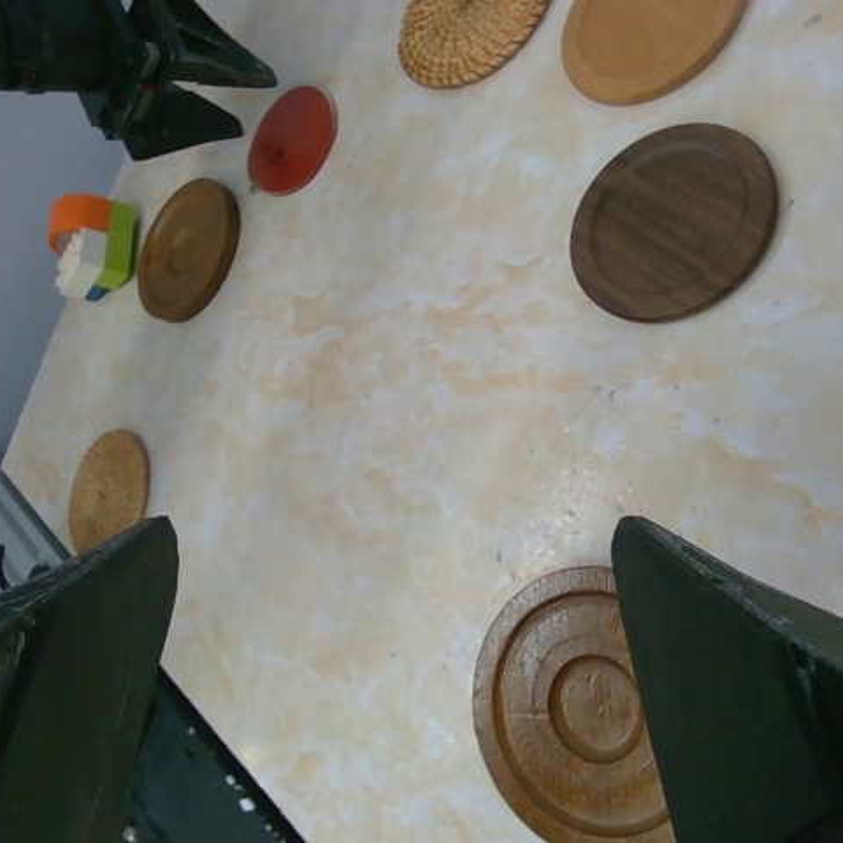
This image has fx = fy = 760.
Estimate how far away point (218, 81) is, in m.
0.468
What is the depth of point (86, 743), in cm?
10.6
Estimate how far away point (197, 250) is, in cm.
55.0
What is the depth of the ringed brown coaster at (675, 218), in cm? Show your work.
Actual size ~ 8.8 cm
Edge pixels: (596, 302), (753, 145)
Size in pixels = sqrt((753 - 596)**2 + (302 - 145)**2) = 222 px
Distance = focal length * actual size / size in pixels = 760 * 8.8 / 222 = 30.1 cm
